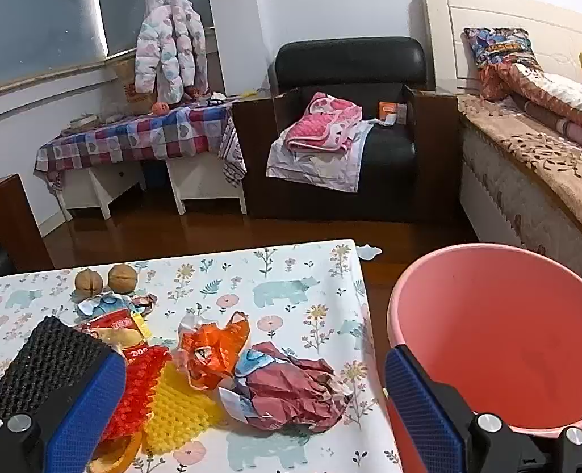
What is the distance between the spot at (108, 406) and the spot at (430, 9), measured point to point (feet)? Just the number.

7

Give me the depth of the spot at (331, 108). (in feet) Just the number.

5

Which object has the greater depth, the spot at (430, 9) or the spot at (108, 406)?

spot at (430, 9)

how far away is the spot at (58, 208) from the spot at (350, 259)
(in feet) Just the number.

7

